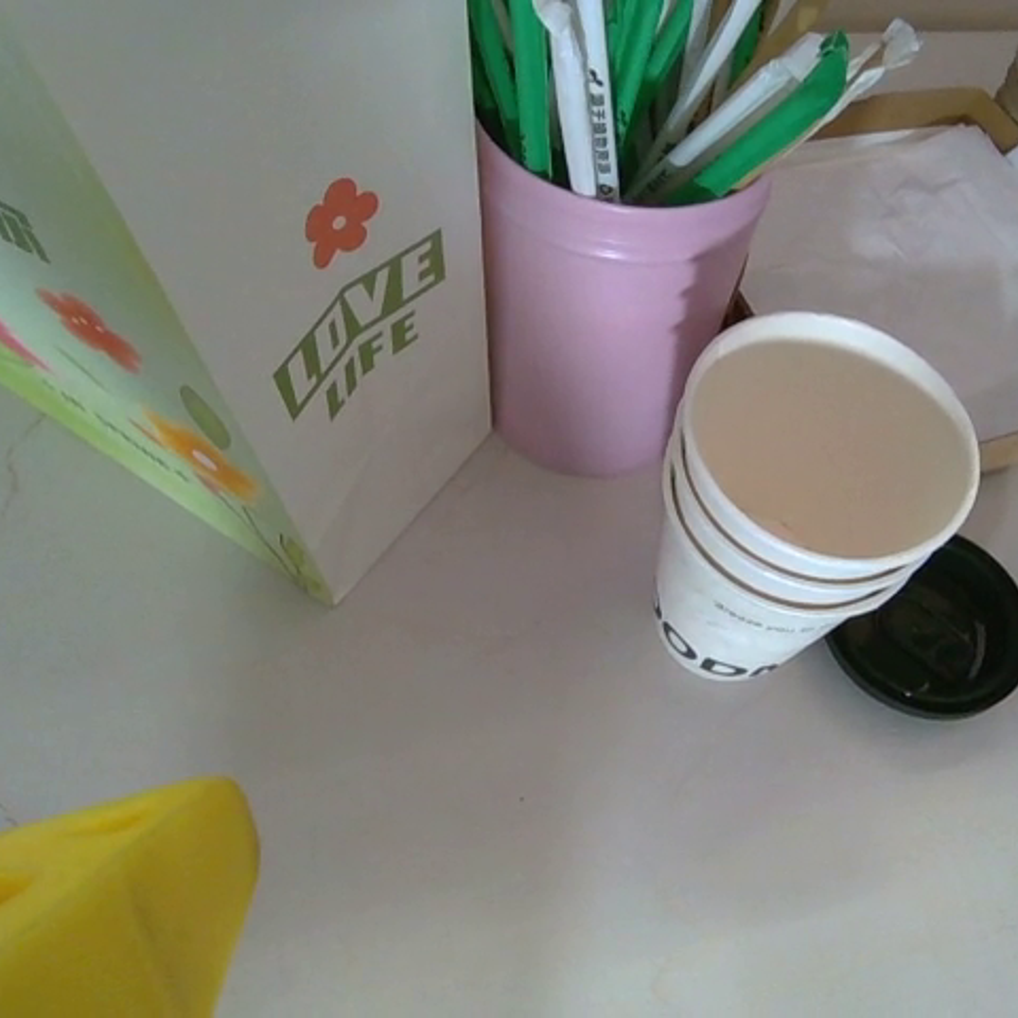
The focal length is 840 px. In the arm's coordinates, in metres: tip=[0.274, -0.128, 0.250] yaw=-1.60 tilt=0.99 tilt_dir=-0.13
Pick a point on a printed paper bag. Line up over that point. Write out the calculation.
Printed paper bag: pixel (217, 200)
Spot straight below the gripper: (545, 944)
Gap right in the picture ≈ -0.087 m
Gap up in the picture ≈ 0.131 m
Picture right, in the arm's axes = (cos(yaw), sin(yaw)) = (cos(-1.60), sin(-1.60)) = (-0.029, -1.000)
Picture up, in the arm's axes = (-sin(yaw), cos(yaw)) = (1.000, -0.029)
Move = gap right × picture right + gap up × picture up = -0.087 × (-0.029, -1.000) + 0.131 × (1.000, -0.029) = (0.134, 0.083) m
Goal = tip + move = (0.274, -0.128) + (0.134, 0.083) = (0.408, -0.045) m
Distance to move = √(0.134² + 0.083²) = 0.158 m
Lined up before moving (within 0.02 m)? 0.158 ≥ 0.02, so no
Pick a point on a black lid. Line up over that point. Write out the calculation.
Black lid: pixel (946, 647)
Spot straight below the gripper: (545, 944)
Gap right in the picture ≈ 0.168 m
Gap up in the picture ≈ 0.114 m
Picture right, in the arm's axes = (cos(yaw), sin(yaw)) = (cos(-1.60), sin(-1.60)) = (-0.029, -1.000)
Picture up, in the arm's axes = (-sin(yaw), cos(yaw)) = (1.000, -0.029)
Move = gap right × picture right + gap up × picture up = 0.168 × (-0.029, -1.000) + 0.114 × (1.000, -0.029) = (0.109, -0.171) m
Goal = tip + move = (0.274, -0.128) + (0.109, -0.171) = (0.383, -0.299) m
Distance to move = √(0.109² + (-0.171)²) = 0.203 m
Lined up before moving (within 0.02 m)? 0.203 ≥ 0.02, so no
